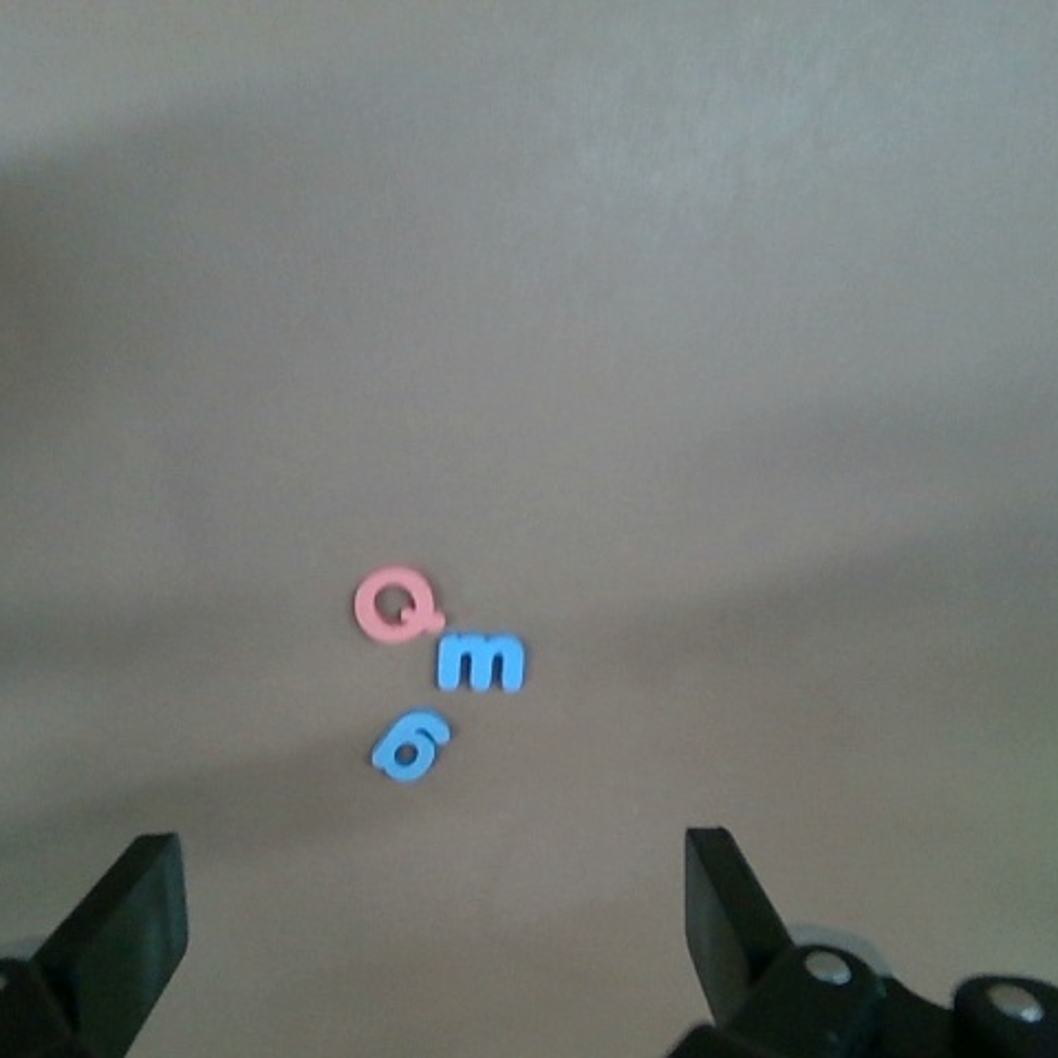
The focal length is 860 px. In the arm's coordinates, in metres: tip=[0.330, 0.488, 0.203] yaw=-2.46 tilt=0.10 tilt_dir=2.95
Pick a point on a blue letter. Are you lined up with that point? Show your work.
Blue letter: at (474, 649)
Spot straight below the gripper: (430, 584)
Offset right in the picture: about 0.019 m
Offset up in the picture: about -0.029 m
Picture right, in the arm's axes = (cos(yaw), sin(yaw)) = (cos(-2.46), sin(-2.46)) = (-0.777, -0.630)
Picture up, in the arm's axes = (-sin(yaw), cos(yaw)) = (0.630, -0.777)
Move = offset right * picture right + offset up * picture up = 0.019 * (-0.777, -0.630) + (-0.029) * (0.630, -0.777) = (-0.033, 0.011) m
Goal = tip + move = (0.330, 0.488) + (-0.033, 0.011) = (0.297, 0.499) m
Length of the move = sqrt((-0.033)^2 + 0.011^2) = 0.035 m
Lined up (within 0.02 m)? 0.035 >= 0.02, so no
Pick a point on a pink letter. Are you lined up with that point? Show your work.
Pink letter: at (422, 618)
Spot straight below the gripper: (430, 584)
Offset right in the picture: about -0.003 m
Offset up in the picture: about -0.015 m
Picture right, in the arm's axes = (cos(yaw), sin(yaw)) = (cos(-2.46), sin(-2.46)) = (-0.777, -0.630)
Picture up, in the arm's axes = (-sin(yaw), cos(yaw)) = (0.630, -0.777)
Move = offset right * picture right + offset up * picture up = -0.003 * (-0.777, -0.630) + (-0.015) * (0.630, -0.777) = (-0.007, 0.014) m
Goal = tip + move = (0.330, 0.488) + (-0.007, 0.014) = (0.323, 0.502) m
Length of the move = sqrt((-0.007)^2 + 0.014^2) = 0.016 m
Lined up (within 0.02 m)? 0.016 < 0.02, so yes
